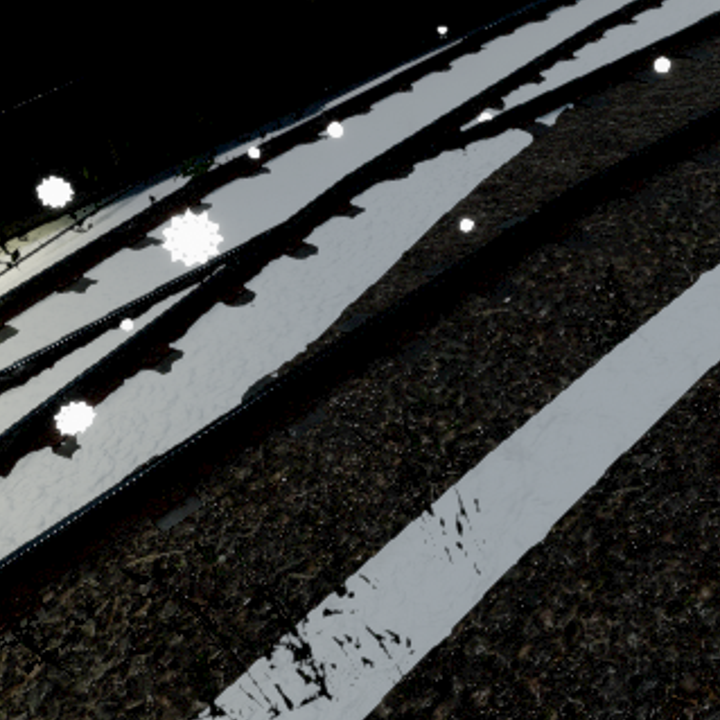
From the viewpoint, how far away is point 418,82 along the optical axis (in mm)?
9453

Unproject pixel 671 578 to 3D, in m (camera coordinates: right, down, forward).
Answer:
(1.14, 0.79, 2.60)

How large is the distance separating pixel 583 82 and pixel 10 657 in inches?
262

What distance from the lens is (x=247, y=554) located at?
3.53m

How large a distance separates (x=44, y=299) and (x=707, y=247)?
5.39 metres

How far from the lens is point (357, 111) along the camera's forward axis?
8.81 metres

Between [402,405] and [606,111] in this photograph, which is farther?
[606,111]

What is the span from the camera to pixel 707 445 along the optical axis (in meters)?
3.06

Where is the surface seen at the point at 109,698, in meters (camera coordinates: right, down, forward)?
(-0.93, 1.28, 3.19)

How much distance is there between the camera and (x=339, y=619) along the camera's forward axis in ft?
10.4

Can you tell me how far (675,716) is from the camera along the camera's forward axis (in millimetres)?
2207

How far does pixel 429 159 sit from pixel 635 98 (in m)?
2.25

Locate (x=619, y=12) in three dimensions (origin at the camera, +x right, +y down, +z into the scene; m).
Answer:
(3.58, -4.82, 9.06)

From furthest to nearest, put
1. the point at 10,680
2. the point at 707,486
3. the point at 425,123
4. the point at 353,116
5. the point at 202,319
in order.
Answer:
the point at 353,116 → the point at 425,123 → the point at 202,319 → the point at 10,680 → the point at 707,486

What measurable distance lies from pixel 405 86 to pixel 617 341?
21.4 feet

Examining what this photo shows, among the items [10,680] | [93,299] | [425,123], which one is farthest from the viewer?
[425,123]

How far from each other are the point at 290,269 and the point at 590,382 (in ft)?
8.58

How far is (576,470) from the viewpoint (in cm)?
331

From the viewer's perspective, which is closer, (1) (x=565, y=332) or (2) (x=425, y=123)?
(1) (x=565, y=332)

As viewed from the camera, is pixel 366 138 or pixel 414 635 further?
pixel 366 138

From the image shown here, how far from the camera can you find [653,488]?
9.86 feet

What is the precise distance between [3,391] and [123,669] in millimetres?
2802

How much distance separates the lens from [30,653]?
3.45 metres
